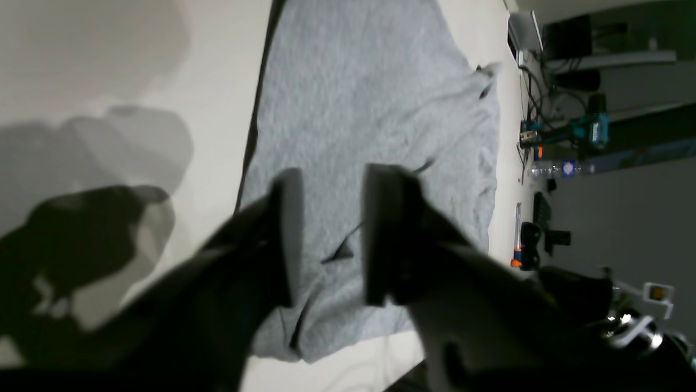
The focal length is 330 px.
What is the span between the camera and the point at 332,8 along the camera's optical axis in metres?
0.261

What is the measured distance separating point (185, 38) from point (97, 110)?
0.189 ft

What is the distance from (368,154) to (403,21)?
6.29 inches

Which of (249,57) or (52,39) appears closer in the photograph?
(52,39)

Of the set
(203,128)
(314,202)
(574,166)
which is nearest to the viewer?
(203,128)

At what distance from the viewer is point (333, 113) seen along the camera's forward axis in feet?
0.893

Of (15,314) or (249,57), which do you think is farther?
(249,57)

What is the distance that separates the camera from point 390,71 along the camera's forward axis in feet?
1.126

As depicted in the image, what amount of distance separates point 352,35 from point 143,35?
6.94 inches

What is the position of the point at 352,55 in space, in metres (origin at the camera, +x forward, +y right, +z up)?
(0.288, 0.003, 0.120)

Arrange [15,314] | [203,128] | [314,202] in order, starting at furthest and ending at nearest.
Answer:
[314,202]
[203,128]
[15,314]

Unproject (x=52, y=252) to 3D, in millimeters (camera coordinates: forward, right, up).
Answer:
(133, -123, -24)

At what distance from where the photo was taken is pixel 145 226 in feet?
0.526

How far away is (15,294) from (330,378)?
24.1cm

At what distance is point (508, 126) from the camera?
0.881 m

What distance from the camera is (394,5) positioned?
1.128 ft

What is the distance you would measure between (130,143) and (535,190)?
4.709 ft

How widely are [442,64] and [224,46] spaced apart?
0.345 meters

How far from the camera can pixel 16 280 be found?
0.125 m

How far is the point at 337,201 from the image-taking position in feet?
0.925

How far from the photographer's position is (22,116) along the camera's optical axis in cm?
12.3

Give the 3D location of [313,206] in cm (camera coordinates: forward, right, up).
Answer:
(26.0, -2.7, -0.8)

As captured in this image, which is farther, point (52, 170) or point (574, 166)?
point (574, 166)
